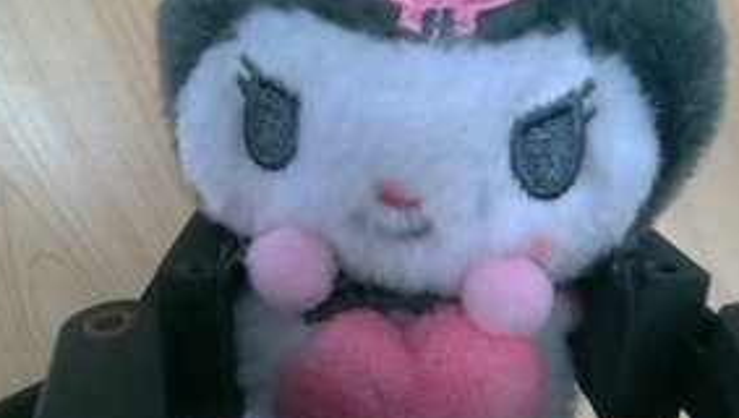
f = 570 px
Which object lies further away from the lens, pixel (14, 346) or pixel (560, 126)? Pixel (14, 346) is farther.
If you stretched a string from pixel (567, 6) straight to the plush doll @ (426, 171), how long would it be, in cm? I get 2.4 centimeters.
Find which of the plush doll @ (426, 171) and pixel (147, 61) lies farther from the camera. Pixel (147, 61) lies farther out.
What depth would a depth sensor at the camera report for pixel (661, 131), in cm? I'd say 6.8 centimeters.
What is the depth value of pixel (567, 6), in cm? Depth: 6.2 centimeters.
